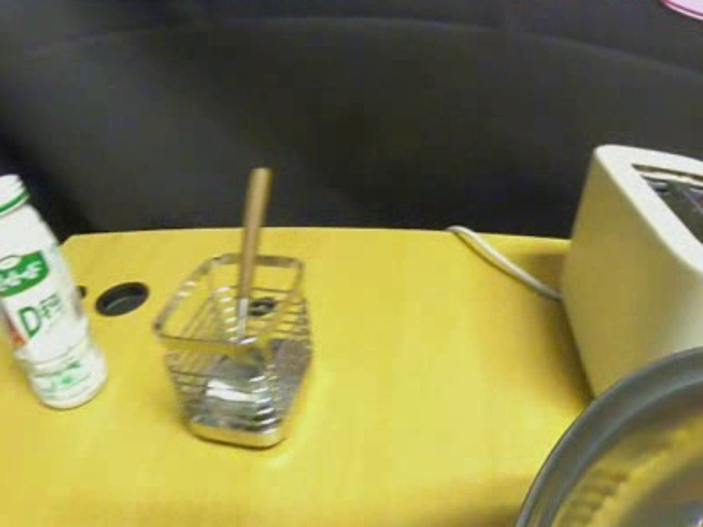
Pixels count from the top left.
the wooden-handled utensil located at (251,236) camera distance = 15.2 inches
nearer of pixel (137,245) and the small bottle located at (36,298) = the small bottle located at (36,298)
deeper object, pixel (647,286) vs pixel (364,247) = pixel (364,247)
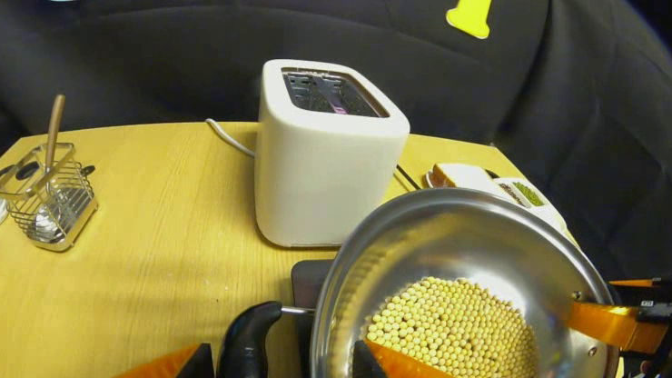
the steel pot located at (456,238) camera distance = 9.2 inches
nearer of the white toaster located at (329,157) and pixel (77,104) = the white toaster located at (329,157)
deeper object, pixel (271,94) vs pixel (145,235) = pixel (145,235)
